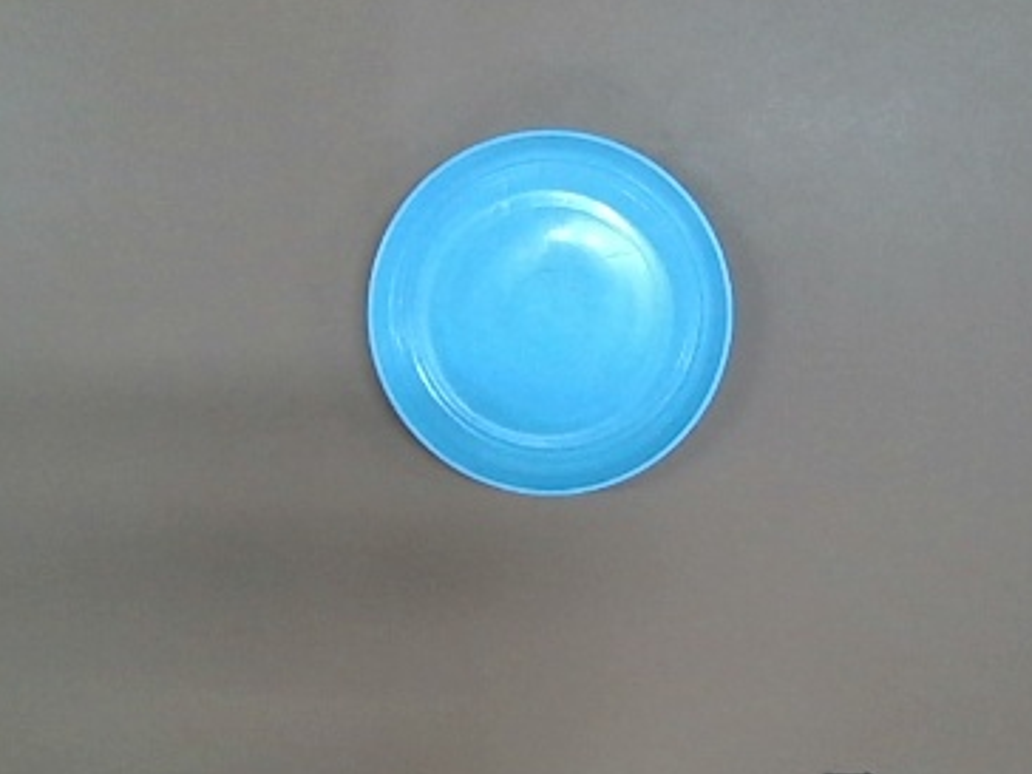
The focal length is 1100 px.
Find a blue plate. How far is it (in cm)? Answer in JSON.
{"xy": [548, 287], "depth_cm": 61.0}
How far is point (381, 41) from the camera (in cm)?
59.7
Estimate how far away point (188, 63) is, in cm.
60.1
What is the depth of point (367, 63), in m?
0.599
